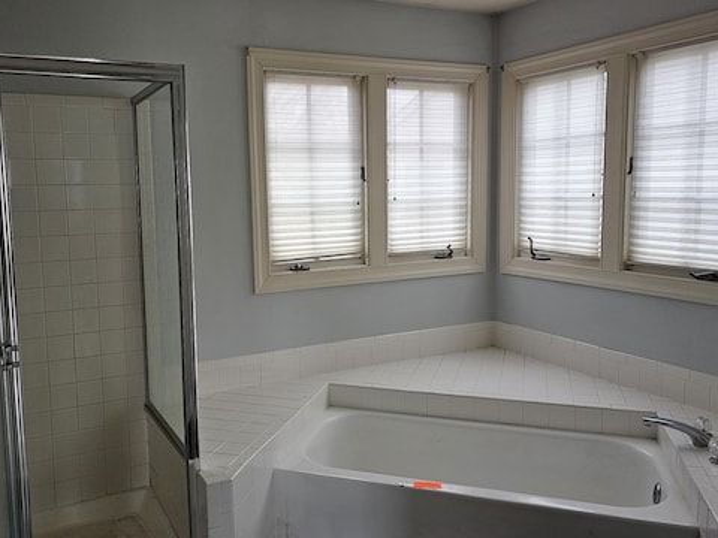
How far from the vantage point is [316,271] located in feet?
11.4

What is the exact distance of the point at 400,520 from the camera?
2606 millimetres

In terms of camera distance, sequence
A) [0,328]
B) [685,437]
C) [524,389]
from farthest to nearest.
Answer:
[524,389]
[685,437]
[0,328]

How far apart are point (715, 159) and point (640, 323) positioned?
835mm

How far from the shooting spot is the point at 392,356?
378 centimetres

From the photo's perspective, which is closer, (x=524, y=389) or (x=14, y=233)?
(x=14, y=233)

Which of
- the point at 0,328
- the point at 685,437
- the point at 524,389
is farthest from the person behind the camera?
the point at 524,389

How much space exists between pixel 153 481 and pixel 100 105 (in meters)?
1.79

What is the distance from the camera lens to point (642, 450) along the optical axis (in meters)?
2.83

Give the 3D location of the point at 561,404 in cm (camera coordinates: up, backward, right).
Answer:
(-63, -306, 94)

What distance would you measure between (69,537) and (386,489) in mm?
1541

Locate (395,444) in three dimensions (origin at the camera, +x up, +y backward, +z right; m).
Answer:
(-0.89, -3.24, 0.18)

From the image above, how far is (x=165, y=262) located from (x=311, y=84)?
1.31 meters

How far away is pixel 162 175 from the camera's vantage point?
2.63 meters

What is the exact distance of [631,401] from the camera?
3.07 m

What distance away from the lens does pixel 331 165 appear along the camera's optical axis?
137 inches

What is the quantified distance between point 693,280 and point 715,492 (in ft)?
3.45

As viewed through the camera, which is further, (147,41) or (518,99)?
(518,99)

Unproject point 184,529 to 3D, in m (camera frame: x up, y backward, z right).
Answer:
(-1.05, -2.51, -0.70)

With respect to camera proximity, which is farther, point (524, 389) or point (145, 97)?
point (524, 389)

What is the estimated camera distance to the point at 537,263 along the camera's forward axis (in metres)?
3.76

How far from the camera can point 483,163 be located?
12.8 ft

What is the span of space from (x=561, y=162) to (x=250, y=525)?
2.47 m
